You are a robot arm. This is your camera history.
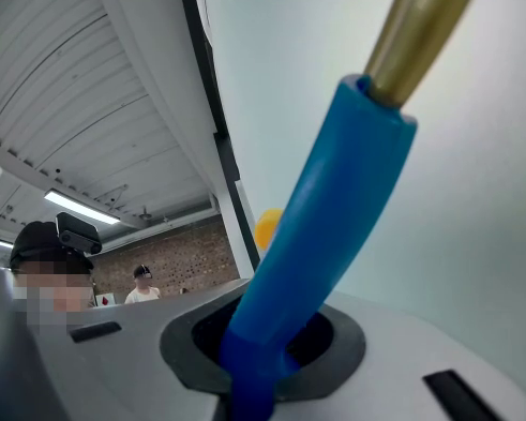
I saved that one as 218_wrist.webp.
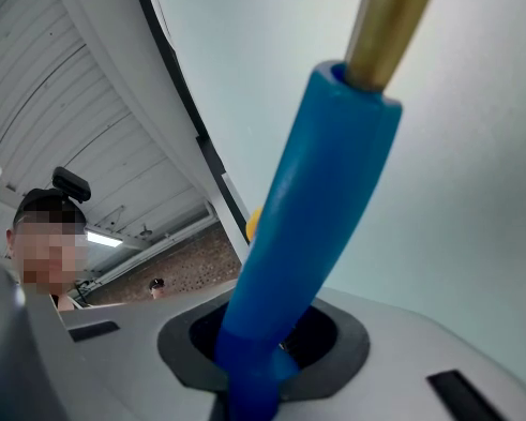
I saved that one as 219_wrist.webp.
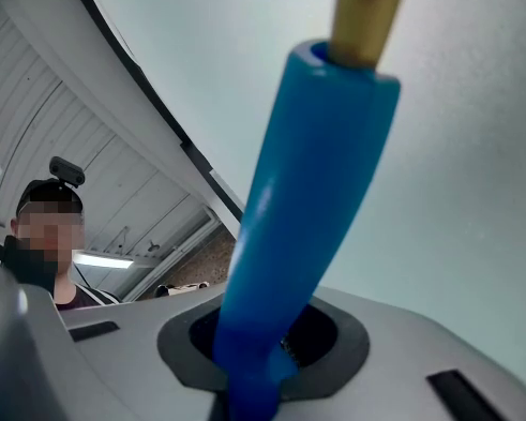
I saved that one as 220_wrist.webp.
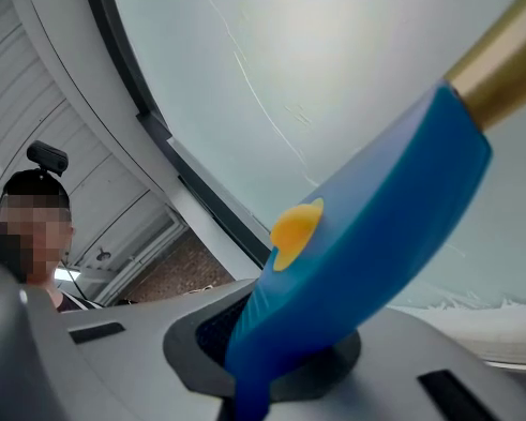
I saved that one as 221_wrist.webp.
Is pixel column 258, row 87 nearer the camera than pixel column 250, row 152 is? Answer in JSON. {"estimate": true}
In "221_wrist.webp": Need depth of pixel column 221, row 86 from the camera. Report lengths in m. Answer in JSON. {"estimate_m": 0.242}
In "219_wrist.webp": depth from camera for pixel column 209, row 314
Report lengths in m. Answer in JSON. {"estimate_m": 0.067}
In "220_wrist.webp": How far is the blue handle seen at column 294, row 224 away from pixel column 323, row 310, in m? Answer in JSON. {"estimate_m": 0.056}
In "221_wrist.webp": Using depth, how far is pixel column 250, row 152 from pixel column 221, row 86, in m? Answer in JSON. {"estimate_m": 0.142}
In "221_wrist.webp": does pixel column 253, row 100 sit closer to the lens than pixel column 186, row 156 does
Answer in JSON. {"estimate": true}
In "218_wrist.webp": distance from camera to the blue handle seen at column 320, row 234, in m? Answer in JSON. {"estimate_m": 0.043}
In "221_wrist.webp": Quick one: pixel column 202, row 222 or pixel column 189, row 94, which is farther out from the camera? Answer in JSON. {"estimate": "pixel column 202, row 222"}
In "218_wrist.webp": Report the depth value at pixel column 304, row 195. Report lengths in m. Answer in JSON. {"estimate_m": 0.043}
